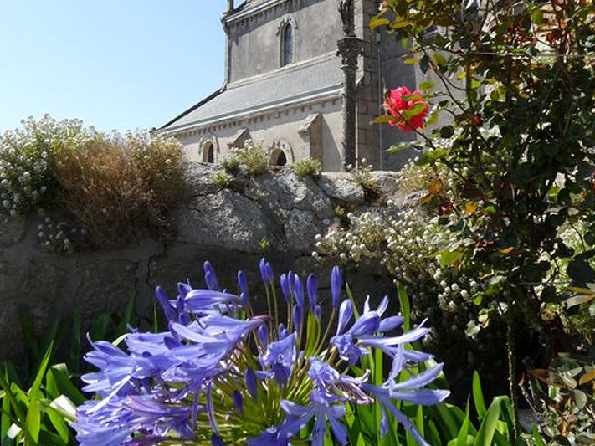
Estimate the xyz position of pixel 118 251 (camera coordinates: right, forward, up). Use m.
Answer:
(-1.30, 4.38, -0.21)

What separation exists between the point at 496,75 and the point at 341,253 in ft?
7.23

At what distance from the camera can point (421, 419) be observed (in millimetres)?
1870

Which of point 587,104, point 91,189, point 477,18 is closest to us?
point 587,104

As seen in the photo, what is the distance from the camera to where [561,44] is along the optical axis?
2283 mm

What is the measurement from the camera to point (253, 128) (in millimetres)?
26005

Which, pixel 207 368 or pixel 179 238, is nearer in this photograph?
pixel 207 368

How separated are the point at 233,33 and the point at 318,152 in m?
15.0

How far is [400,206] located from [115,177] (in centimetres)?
222

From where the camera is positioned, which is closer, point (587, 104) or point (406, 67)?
point (587, 104)

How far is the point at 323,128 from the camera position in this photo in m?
22.5

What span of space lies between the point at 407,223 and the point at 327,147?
1803 cm

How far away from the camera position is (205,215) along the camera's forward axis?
178 inches

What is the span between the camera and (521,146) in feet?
7.28

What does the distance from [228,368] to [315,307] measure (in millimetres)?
194

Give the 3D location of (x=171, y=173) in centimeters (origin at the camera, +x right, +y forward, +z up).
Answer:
(-94, 454, 37)

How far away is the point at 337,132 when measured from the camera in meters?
21.8

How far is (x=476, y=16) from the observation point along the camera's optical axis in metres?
2.51

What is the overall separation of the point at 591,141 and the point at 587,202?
30 cm

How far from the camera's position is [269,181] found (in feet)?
16.1

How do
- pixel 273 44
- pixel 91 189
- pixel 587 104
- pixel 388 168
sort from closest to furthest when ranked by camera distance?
pixel 587 104
pixel 91 189
pixel 388 168
pixel 273 44

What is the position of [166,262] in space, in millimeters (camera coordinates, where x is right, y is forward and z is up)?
(-944, 4334, -283)

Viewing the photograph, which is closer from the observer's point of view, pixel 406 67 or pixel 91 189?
pixel 91 189
